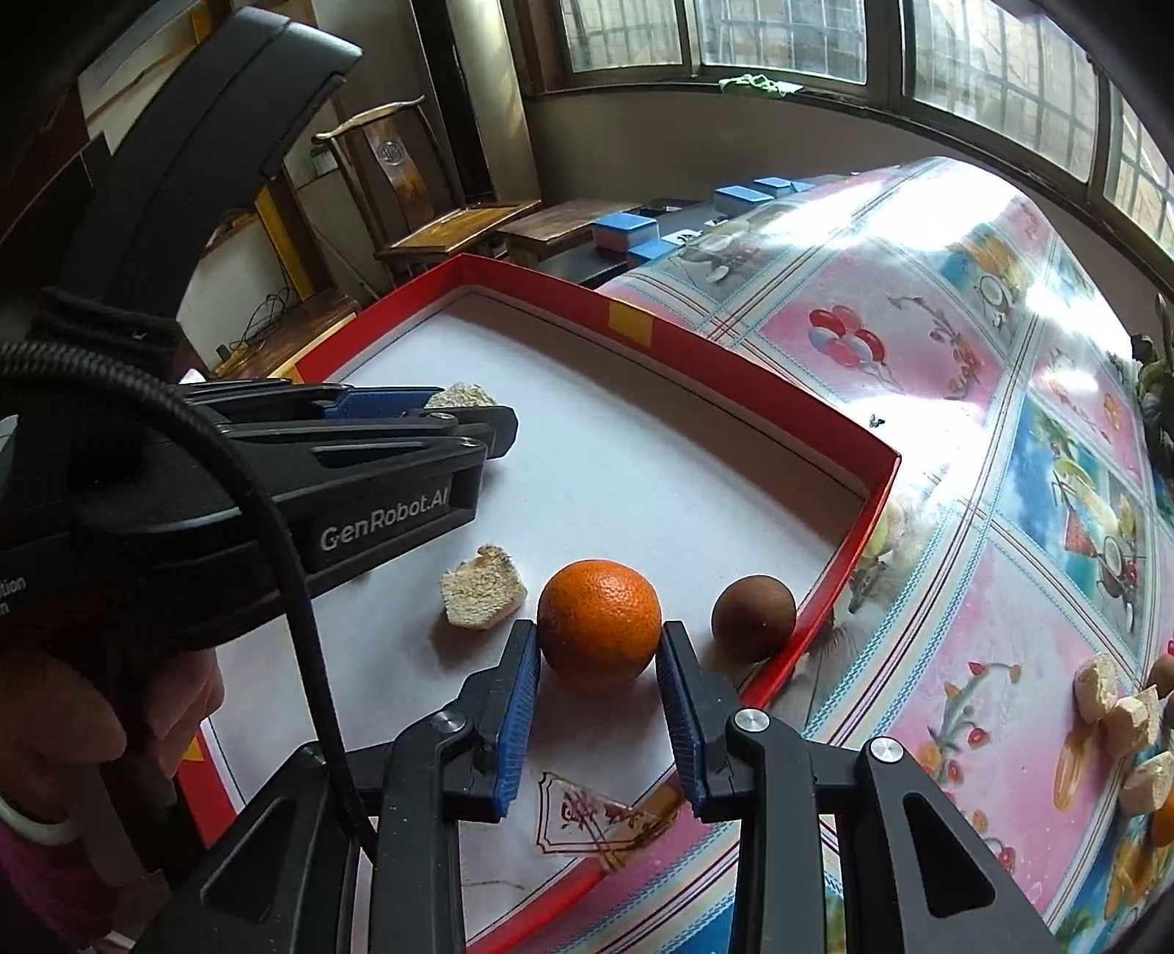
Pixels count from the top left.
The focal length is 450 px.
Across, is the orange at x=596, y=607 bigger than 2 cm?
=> Yes.
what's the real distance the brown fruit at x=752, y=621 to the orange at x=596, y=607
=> 4.2 cm.
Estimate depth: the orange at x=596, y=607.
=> 10.7 cm.
